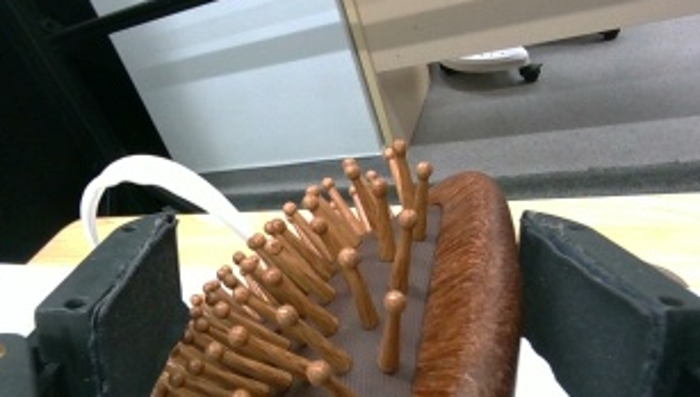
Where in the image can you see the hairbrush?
[461, 316]

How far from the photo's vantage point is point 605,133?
4.607 ft

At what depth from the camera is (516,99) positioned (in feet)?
5.52

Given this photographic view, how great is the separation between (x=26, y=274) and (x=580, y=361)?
49.6cm

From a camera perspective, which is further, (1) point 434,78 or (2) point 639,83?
(1) point 434,78

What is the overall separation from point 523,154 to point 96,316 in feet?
4.82

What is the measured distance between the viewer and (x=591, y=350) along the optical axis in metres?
0.08

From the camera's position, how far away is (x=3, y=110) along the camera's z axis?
124.5 centimetres

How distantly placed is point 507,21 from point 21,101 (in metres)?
1.28

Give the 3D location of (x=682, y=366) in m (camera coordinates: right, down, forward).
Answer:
(0.045, 0.023, 0.070)

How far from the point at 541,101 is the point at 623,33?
479 mm

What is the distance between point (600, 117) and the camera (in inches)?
57.61

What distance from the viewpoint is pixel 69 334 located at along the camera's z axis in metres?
0.07

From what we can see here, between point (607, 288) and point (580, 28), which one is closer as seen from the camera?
point (607, 288)

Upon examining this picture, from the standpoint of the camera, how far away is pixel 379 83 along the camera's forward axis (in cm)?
141.0

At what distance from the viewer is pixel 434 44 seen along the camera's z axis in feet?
4.26

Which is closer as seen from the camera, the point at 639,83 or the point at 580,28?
the point at 580,28

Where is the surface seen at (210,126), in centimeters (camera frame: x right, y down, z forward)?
(-46.3, -23.8, 161.3)
